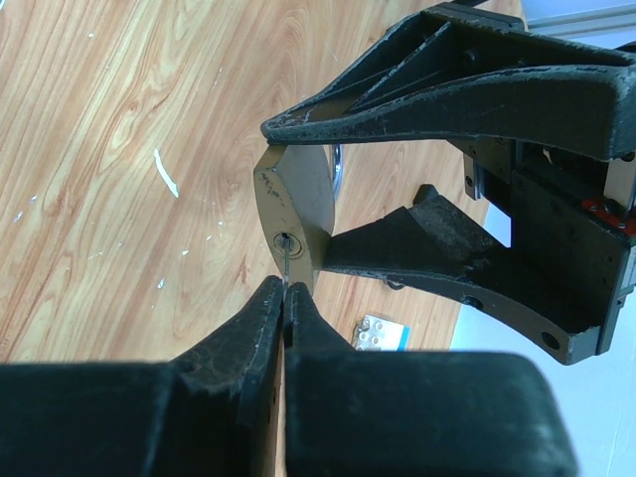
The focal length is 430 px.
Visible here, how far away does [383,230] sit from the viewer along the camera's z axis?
0.21 meters

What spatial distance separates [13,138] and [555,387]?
709mm

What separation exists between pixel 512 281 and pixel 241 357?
130mm

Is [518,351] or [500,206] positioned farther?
[518,351]

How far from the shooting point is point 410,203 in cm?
53.3

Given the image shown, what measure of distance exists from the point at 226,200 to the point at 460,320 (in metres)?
0.55

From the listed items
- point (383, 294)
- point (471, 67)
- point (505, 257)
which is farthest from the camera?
point (383, 294)

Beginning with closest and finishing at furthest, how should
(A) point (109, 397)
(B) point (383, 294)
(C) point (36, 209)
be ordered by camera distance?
(A) point (109, 397) → (C) point (36, 209) → (B) point (383, 294)

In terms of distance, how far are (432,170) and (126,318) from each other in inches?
16.96

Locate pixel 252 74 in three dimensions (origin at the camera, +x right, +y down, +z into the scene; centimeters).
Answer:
(-4.8, -12.1, 31.1)

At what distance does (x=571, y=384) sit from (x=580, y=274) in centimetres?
57.9

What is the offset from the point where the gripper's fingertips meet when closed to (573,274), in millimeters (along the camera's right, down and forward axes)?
(102, -4, 5)

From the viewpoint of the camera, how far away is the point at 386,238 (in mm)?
207

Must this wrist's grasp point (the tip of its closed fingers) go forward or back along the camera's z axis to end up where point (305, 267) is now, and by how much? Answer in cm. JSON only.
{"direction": "forward", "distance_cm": 3.1}

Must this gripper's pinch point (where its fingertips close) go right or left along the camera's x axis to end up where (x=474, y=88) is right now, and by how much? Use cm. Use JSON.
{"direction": "right", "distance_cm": 5.6}

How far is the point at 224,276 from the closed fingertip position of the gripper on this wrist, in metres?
0.18

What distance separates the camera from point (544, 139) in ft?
0.38

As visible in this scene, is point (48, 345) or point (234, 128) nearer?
point (48, 345)

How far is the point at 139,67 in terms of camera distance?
24.4 centimetres

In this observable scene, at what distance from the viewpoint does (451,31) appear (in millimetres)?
150

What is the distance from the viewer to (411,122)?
0.451 ft

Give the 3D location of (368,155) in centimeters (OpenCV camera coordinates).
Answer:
(5.2, -8.6, 44.5)

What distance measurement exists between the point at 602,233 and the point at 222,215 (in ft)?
0.78

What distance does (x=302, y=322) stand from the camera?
0.10 meters

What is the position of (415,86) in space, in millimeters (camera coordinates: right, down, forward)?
(36, -55, 156)

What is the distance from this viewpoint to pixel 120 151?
0.798 ft

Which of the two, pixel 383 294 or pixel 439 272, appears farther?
pixel 383 294
